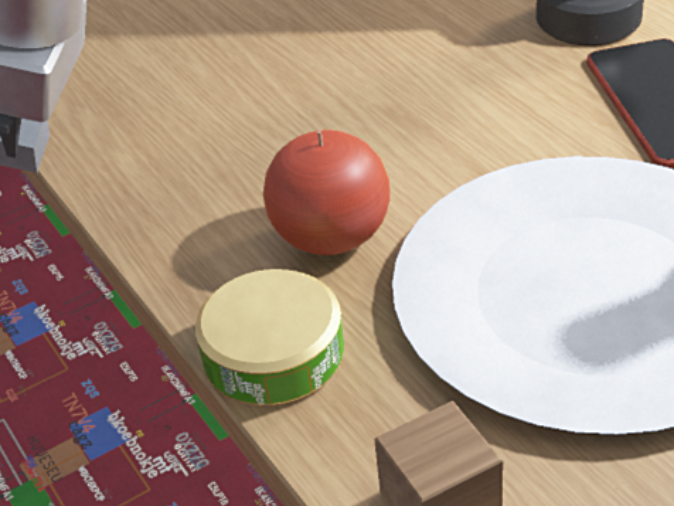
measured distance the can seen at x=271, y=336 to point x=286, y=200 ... 10 centimetres
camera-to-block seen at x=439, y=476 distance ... 58 centimetres
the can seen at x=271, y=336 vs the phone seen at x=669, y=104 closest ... the can
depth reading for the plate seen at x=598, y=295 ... 72 centimetres
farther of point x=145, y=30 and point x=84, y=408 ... point x=84, y=408
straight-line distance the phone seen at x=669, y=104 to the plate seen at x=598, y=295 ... 21 centimetres
